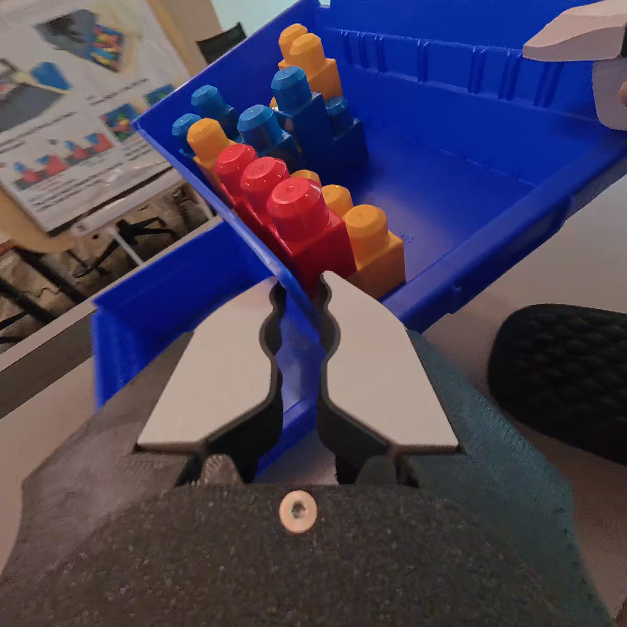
depth of the surface at (528, 220) (millimetres) = 146
lens-to-surface at (365, 76) distance (millimetres) = 276
the surface at (22, 123) vs the surface at (498, 370) farther = surface at (22, 123)
